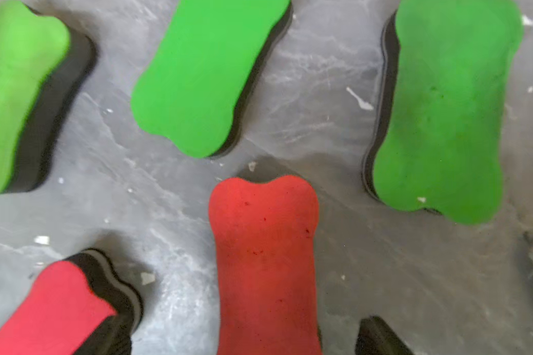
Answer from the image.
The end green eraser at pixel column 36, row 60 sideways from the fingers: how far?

8.0 centimeters left

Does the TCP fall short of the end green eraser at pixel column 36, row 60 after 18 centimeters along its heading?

No

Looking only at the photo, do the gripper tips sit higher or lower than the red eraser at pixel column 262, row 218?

Lower

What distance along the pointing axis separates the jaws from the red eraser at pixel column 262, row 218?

~3.3 centimeters

